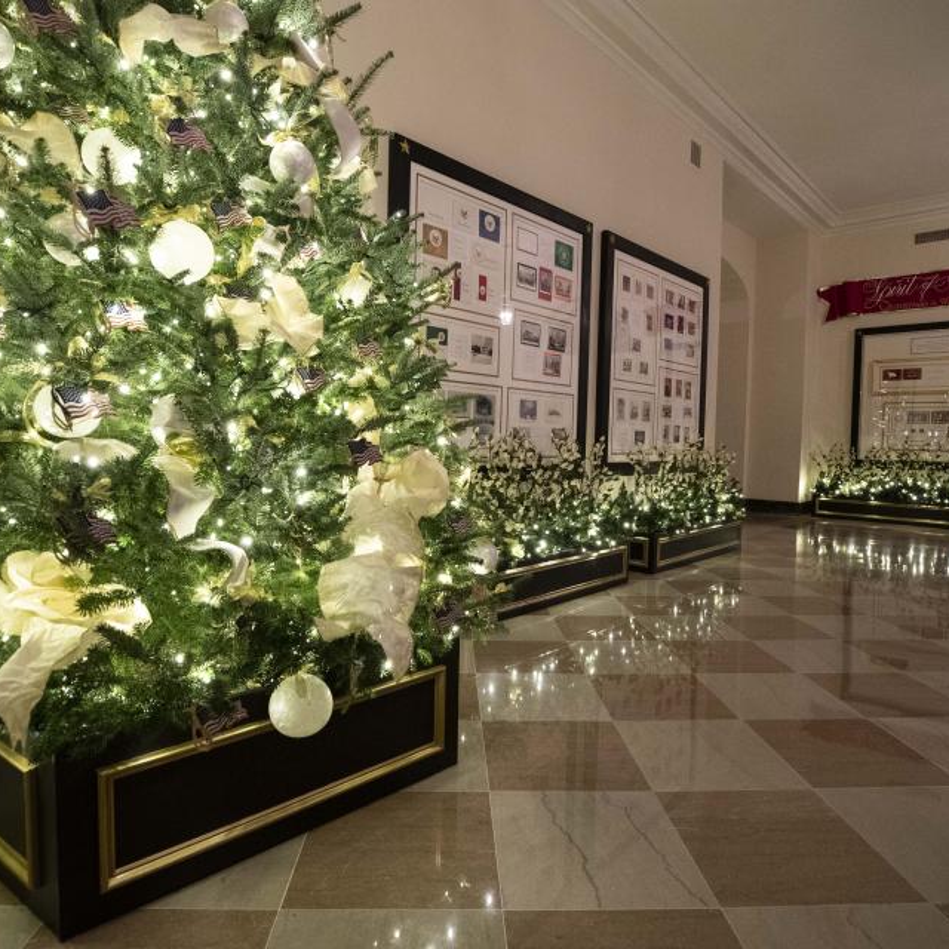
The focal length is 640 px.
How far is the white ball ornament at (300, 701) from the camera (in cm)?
121.4
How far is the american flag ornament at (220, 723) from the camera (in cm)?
122.2
